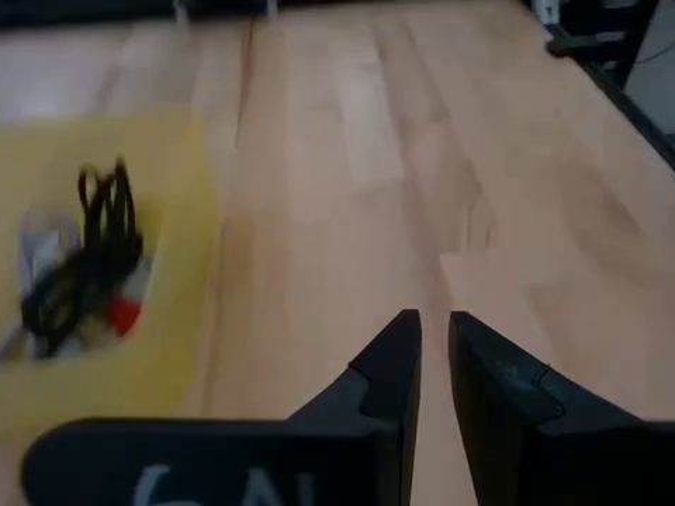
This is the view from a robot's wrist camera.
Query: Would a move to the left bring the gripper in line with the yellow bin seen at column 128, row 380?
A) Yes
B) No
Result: A
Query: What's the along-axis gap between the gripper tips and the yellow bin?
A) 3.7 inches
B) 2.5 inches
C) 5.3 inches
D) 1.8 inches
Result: B
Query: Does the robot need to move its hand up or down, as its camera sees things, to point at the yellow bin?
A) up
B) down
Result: B
